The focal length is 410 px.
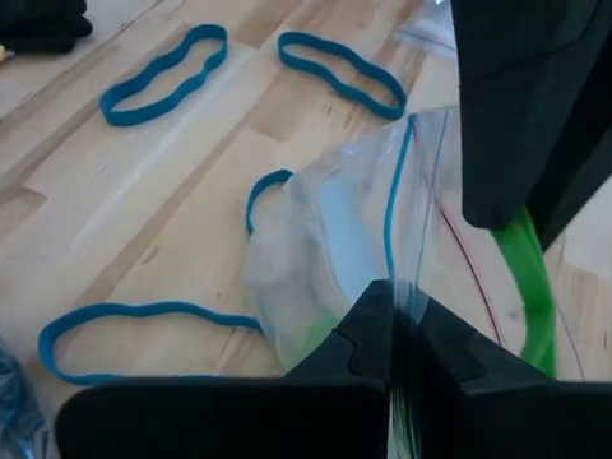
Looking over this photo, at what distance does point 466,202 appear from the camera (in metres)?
0.095

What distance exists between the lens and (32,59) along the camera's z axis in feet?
1.349

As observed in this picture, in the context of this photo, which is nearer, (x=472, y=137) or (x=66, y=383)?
(x=472, y=137)

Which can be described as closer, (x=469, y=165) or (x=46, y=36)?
(x=469, y=165)

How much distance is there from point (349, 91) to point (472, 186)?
353 mm

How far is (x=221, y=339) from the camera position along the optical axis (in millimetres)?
281

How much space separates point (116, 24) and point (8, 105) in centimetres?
14.2

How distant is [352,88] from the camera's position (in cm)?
41.8

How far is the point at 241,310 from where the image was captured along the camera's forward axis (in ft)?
0.961

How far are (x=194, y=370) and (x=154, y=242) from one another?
101mm

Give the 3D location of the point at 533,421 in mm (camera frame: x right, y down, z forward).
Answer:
(21, 18, 37)

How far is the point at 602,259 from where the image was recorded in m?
0.339

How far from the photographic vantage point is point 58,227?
318 millimetres

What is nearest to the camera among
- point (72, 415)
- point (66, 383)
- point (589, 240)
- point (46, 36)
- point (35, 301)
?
point (72, 415)

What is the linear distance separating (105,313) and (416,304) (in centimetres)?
25.4

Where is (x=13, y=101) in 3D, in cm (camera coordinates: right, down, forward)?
(-25.1, -11.1, 38.1)

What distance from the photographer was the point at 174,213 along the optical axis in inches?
13.07

